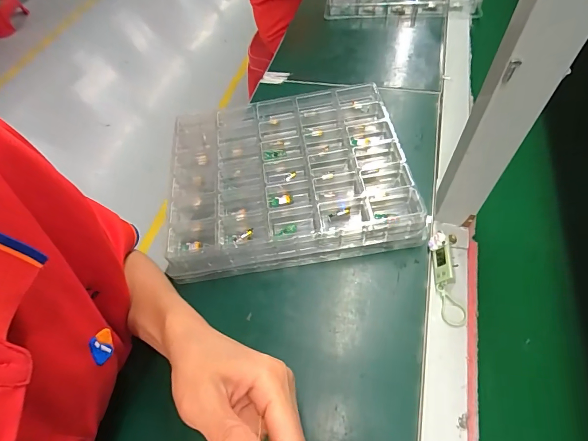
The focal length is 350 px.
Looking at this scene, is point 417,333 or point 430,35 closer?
point 417,333

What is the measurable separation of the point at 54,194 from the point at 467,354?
38.6 cm

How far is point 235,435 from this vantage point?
176 millimetres

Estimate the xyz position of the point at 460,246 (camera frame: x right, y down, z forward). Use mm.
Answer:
(194, 30, 410)

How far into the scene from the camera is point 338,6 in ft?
2.280

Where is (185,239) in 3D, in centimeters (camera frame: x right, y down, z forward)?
(-13.2, 2.3, 42.7)

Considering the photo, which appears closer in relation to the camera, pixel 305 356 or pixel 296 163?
pixel 305 356

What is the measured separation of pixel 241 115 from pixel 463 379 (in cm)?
42.5

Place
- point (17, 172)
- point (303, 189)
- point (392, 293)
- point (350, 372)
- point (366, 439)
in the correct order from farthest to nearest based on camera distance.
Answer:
point (303, 189) > point (392, 293) > point (350, 372) > point (366, 439) > point (17, 172)

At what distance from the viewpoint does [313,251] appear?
1.310 feet

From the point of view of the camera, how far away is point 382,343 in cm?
35.8

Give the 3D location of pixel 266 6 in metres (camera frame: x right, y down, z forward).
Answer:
(-0.076, -0.583, 0.961)

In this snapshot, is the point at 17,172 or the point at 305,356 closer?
the point at 17,172

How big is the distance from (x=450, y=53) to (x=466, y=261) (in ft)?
1.283

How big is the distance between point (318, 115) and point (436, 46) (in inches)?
11.54

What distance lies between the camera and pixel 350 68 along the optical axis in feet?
2.047

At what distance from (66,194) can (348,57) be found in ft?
1.798

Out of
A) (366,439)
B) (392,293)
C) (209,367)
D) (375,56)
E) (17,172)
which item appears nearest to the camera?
(209,367)

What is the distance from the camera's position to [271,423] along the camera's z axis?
0.633ft

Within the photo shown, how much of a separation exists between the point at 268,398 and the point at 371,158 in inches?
13.45

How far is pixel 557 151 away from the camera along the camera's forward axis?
685mm

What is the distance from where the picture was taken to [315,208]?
40.6 centimetres

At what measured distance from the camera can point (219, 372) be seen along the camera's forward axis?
20.9 cm
